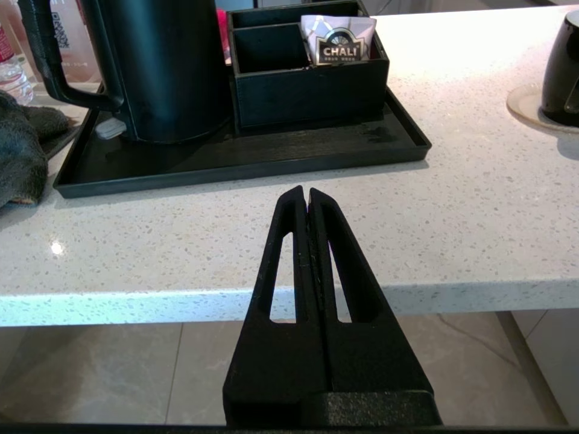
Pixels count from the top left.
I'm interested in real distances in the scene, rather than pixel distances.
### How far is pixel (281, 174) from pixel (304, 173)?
around 0.9 inches

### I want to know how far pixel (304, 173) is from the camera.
around 15.0 inches

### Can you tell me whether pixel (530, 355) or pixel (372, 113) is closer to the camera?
pixel (372, 113)

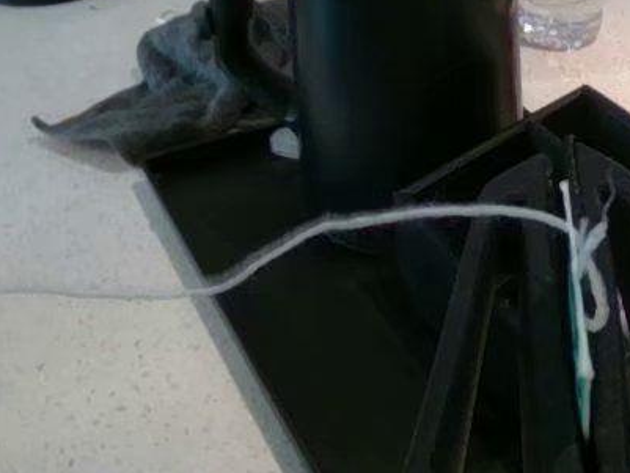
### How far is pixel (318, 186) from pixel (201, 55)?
around 7.3 inches

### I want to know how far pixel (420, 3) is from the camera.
around 19.1 inches

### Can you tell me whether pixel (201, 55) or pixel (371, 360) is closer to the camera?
pixel (371, 360)

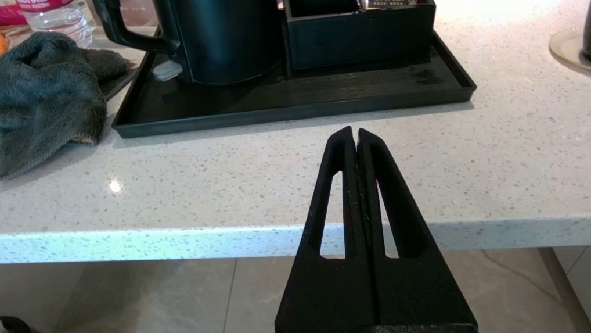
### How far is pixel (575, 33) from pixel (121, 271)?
around 50.7 inches

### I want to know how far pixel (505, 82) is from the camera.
around 15.3 inches

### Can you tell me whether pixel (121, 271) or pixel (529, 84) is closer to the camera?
pixel (529, 84)

